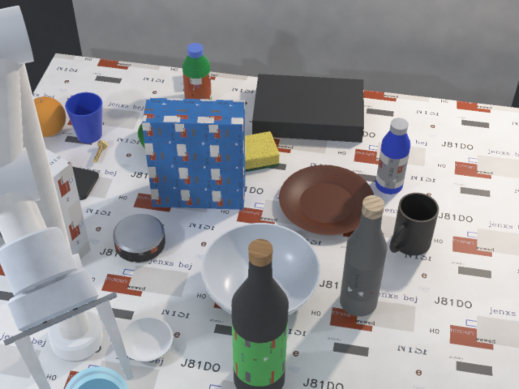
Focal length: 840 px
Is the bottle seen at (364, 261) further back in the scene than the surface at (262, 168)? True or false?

false

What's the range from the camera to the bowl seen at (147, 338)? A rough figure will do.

Close to 4 ft.

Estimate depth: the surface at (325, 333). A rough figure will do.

4 ft from the camera.

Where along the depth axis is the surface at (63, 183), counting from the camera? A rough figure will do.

Roughly 4 ft from the viewpoint.

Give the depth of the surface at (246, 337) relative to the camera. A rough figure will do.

It's 4 ft away.

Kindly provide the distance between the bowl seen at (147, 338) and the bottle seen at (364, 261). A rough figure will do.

approx 1 ft

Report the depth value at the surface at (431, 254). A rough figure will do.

The depth is 5 ft.

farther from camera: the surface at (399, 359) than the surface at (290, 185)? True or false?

false

